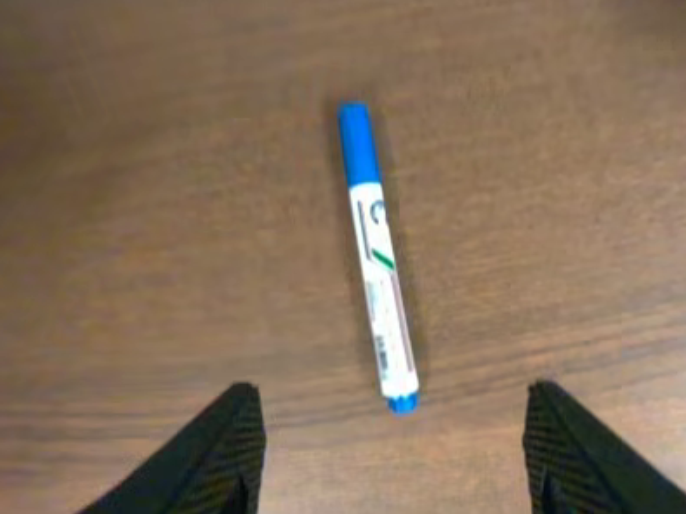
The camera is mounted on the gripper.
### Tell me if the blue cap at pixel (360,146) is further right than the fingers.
no

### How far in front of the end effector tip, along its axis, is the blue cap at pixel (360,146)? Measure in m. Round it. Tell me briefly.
Something like 0.17 meters.

